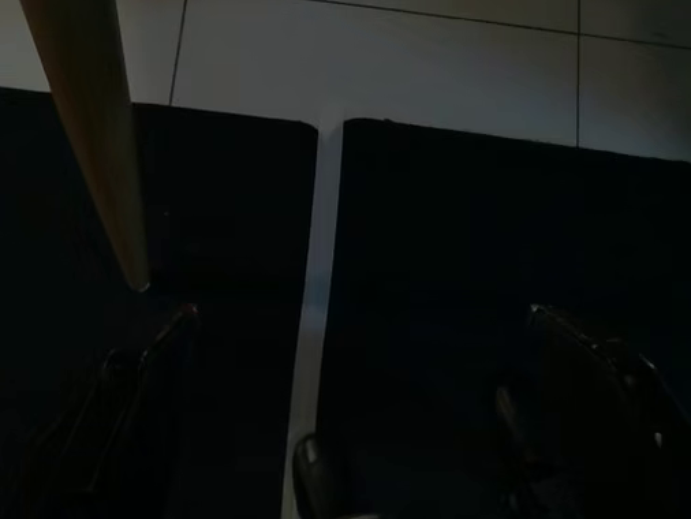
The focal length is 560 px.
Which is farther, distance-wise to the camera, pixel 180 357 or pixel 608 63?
pixel 608 63

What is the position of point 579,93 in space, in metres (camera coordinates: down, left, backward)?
(-0.244, -0.345, -0.826)

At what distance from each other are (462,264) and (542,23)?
41.0 centimetres

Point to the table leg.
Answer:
[75,82]

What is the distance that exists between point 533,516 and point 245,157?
545mm

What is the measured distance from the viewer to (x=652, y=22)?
2.849 ft

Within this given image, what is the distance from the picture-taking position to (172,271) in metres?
0.655

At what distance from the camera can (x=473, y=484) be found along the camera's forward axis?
64.8 centimetres

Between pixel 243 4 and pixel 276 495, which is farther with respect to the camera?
pixel 243 4

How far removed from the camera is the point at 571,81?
32.64 inches

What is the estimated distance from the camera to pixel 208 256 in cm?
66.6

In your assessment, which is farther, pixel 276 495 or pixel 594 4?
pixel 594 4

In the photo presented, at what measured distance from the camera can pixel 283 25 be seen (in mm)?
760

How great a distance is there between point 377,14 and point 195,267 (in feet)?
1.456

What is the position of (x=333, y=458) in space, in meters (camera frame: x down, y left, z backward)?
(0.222, 0.013, -0.621)

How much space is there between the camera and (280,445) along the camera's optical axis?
63.3 centimetres

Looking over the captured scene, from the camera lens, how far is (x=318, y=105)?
2.427ft

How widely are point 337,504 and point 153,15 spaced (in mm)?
652
